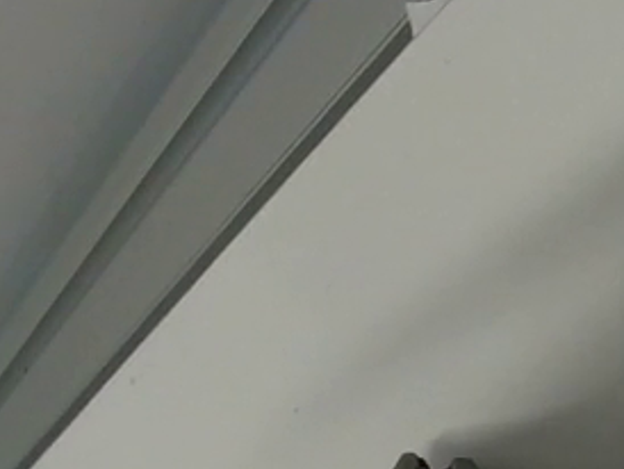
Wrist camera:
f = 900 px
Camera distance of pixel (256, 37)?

20.7 cm

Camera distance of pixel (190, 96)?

22.8 cm

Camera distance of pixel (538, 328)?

13.2 cm

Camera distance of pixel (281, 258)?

17.8 cm

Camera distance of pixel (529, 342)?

13.4 cm

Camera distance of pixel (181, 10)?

22.4 cm

